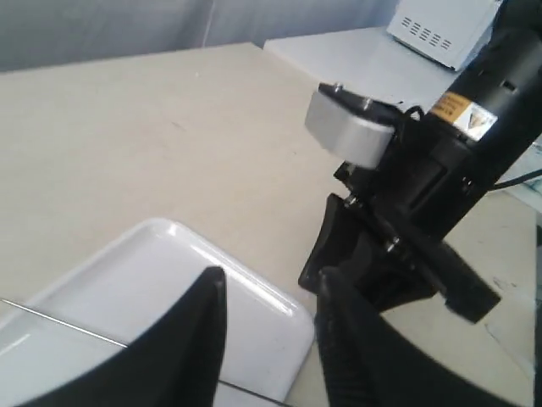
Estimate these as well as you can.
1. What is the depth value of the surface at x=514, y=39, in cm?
Around 24.1 centimetres.
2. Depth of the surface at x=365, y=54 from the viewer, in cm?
Around 120.6 centimetres.
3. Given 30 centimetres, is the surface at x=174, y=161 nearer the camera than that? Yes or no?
No.
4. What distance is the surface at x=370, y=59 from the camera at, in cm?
Around 118.4 centimetres.
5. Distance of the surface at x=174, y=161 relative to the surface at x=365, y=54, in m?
Around 0.858 metres.
